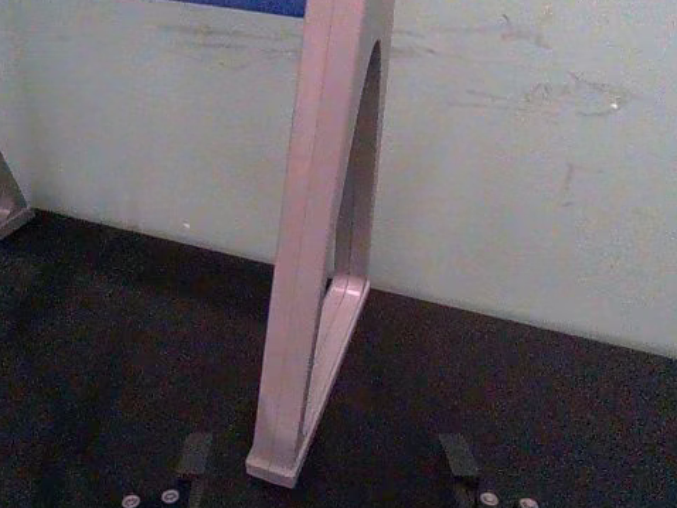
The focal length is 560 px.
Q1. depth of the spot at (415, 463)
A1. 28.8 centimeters

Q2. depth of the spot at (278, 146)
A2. 37.8 centimeters

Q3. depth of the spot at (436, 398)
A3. 32.6 centimeters

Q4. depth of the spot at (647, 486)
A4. 29.2 centimeters

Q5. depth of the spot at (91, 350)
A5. 32.9 centimeters

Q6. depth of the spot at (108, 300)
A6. 36.7 centimeters

